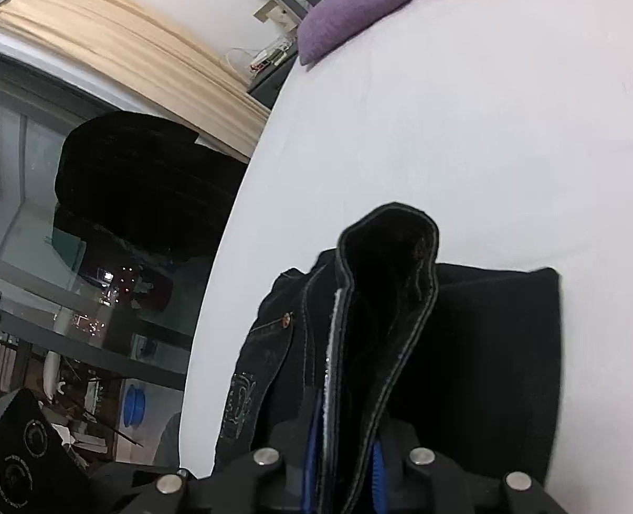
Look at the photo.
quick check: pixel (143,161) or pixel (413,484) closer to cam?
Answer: pixel (413,484)
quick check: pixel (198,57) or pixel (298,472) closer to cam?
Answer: pixel (298,472)
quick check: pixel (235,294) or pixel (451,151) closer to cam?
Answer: pixel (451,151)
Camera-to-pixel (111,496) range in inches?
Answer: 3.9 inches
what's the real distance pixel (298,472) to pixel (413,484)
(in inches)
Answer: 1.2 inches
